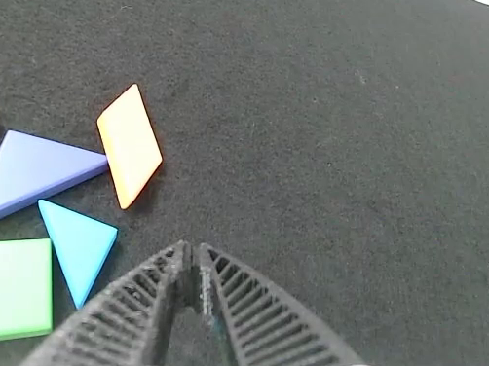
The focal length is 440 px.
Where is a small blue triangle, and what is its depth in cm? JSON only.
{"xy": [79, 242], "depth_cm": 17.8}
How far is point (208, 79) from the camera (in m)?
0.249
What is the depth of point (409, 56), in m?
0.316
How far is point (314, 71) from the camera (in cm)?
27.8
